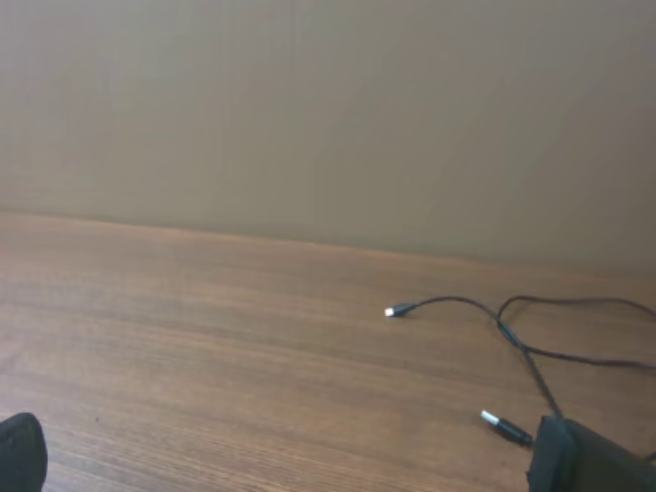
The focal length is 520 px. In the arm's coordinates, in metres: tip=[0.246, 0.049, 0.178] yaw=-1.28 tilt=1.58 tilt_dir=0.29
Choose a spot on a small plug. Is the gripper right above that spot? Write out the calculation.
Small plug: pixel (509, 429)
Going straight down, the gripper lands: below the picture
Error right in the picture ≈ 0.140 m
Error up in the picture ≈ 0.200 m
Picture right, in the arm's axes = (cos(yaw), sin(yaw)) = (cos(-1.28), sin(-1.28)) = (0.287, -0.958)
Picture up, in the arm's axes = (-sin(yaw), cos(yaw)) = (0.958, 0.287)
Move = error right · picture right + error up · picture up = 0.140 · (0.287, -0.958) + 0.200 · (0.958, 0.287) = (0.232, -0.077) m
Target = tip + move = (0.246, 0.049) + (0.232, -0.077) = (0.478, -0.028) m
Length of the move = √(0.232² + (-0.077)²) = 0.244 m
Lined up (within 0.02 m)? 0.244 ≥ 0.02, so no
